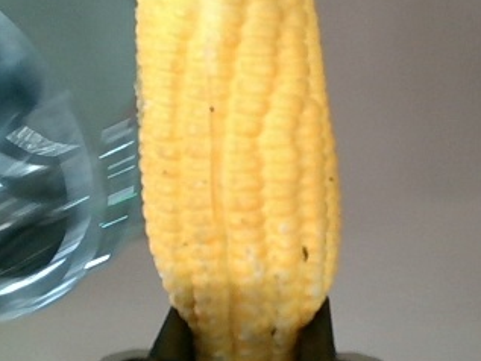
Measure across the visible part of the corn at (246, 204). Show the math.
Physical size ≈ 4.4 cm
Opposite edges: (145, 213), (339, 196)
Apparent size = √((339 − 145)² + (213 − 196)²) = 195 px
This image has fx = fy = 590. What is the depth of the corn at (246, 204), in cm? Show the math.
Distance = focal length × physical size / apparent size = 590 × 4.4 / 195 = 13.3 cm
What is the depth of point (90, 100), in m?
0.34
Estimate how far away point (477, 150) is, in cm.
39.5
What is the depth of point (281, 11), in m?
0.12
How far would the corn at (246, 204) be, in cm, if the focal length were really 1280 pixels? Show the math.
Distance = focal length × physical size / apparent size = 1280 × 4.4 / 195 = 28.9 cm
